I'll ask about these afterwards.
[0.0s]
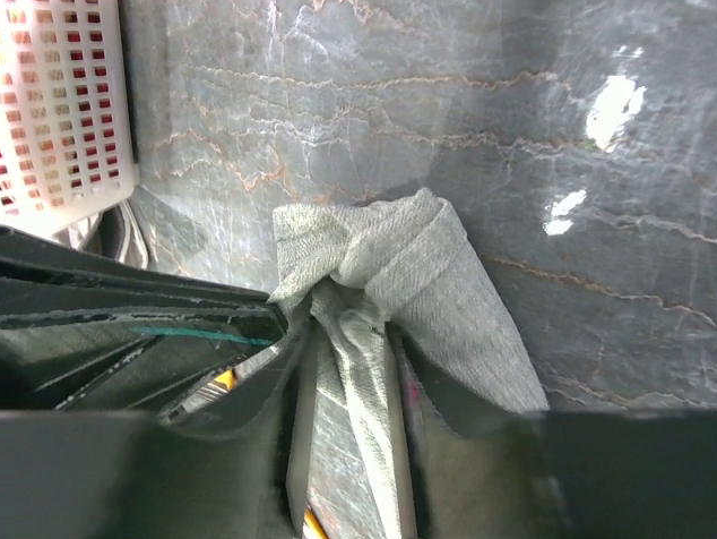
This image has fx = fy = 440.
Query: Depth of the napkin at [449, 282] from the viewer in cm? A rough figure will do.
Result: 12 cm.
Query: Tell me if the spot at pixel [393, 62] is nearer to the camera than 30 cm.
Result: Yes
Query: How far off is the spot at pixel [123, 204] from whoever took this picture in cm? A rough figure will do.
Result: The depth is 39 cm.
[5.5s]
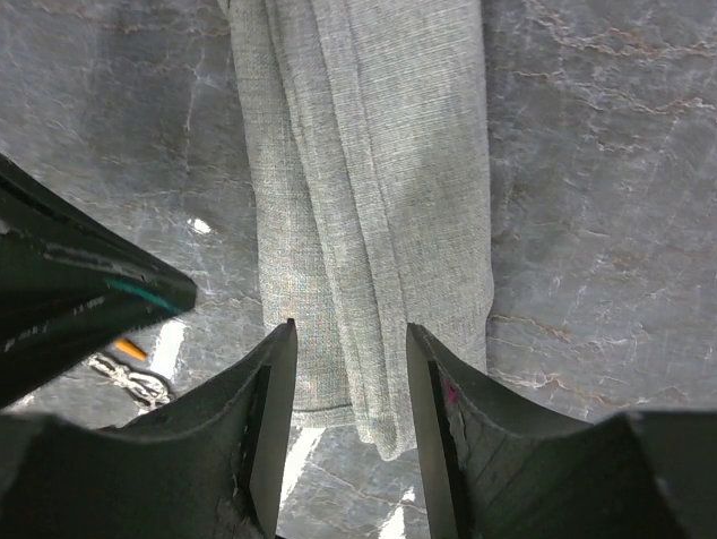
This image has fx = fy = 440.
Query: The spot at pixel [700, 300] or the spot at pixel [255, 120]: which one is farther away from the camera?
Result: The spot at pixel [700, 300] is more distant.
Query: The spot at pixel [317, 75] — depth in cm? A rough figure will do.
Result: The spot at pixel [317, 75] sits about 15 cm away.
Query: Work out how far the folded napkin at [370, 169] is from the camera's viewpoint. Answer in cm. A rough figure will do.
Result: Looks like 16 cm.
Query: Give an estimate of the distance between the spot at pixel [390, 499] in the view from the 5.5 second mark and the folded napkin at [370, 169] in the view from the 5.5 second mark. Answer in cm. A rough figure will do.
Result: ~20 cm
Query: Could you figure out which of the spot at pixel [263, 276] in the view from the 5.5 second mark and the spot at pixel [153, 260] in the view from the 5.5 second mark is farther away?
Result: The spot at pixel [263, 276] in the view from the 5.5 second mark lies farther out.
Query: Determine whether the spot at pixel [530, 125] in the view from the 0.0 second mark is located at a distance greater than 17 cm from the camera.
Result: No
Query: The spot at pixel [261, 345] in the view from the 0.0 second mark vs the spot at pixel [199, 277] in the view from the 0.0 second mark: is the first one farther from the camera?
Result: No
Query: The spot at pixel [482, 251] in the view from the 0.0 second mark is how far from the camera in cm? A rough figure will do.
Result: 13 cm, roughly.
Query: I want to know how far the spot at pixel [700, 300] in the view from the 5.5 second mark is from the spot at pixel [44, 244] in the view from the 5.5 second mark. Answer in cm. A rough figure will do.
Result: About 25 cm, straight-line.
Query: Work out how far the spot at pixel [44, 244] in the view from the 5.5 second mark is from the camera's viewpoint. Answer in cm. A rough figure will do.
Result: Depth: 11 cm.
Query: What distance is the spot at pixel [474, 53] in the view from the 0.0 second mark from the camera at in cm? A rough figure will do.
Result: Looks like 12 cm.
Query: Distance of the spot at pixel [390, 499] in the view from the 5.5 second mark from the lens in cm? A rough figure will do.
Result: Depth: 26 cm.
